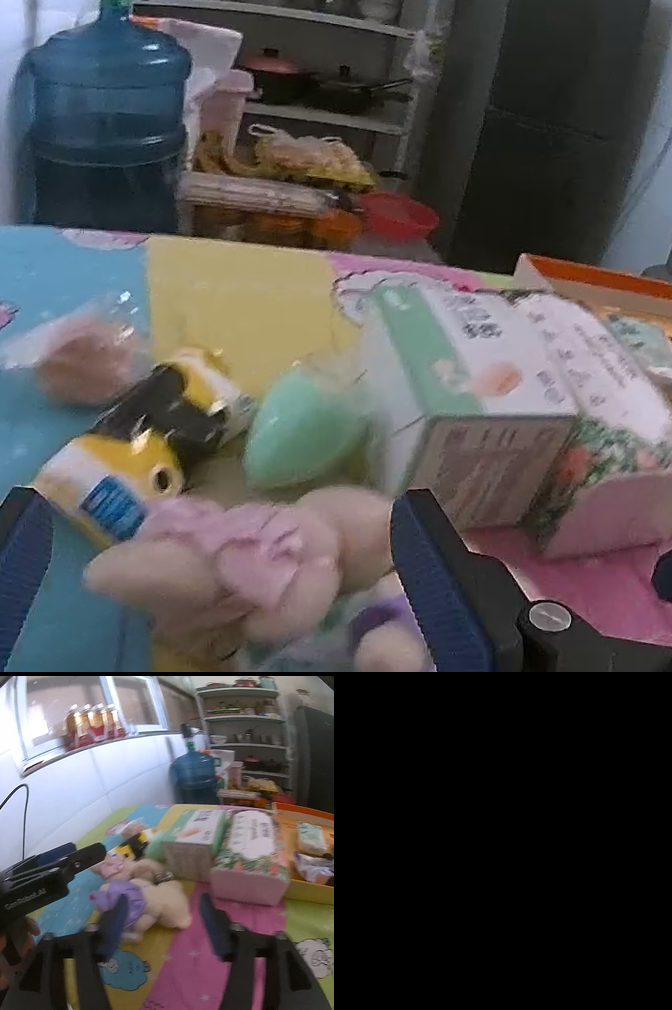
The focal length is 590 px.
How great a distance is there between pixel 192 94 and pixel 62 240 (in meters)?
0.968

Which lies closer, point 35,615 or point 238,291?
point 35,615

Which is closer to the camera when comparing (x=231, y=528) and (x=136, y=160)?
(x=231, y=528)

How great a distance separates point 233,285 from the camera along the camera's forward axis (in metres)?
0.376

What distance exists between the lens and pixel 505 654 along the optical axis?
7.2 centimetres

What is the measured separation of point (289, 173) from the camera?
140.1 centimetres

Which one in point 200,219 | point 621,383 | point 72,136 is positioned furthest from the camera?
point 200,219

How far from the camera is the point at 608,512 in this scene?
0.222 metres

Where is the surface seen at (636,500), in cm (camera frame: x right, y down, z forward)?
(13.0, 6.7, 22.2)

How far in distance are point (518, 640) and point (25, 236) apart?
15.97 inches

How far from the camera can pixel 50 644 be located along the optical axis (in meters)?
0.158

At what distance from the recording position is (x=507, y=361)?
0.232m

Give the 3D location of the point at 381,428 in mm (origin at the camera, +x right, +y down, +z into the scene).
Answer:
(19, 37, 237)

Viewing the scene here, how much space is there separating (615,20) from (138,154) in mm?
1714

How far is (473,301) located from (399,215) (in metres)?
1.068

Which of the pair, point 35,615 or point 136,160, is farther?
point 136,160

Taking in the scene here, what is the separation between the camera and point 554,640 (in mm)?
74

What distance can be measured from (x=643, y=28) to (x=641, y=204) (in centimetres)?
66.5

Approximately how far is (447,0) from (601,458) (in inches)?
89.83

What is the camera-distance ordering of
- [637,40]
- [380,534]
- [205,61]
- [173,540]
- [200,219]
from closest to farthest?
[173,540]
[380,534]
[200,219]
[205,61]
[637,40]

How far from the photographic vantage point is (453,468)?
0.708ft

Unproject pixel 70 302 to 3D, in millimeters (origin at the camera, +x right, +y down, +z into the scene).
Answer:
(-154, -20, 321)

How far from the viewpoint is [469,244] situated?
82.92 inches
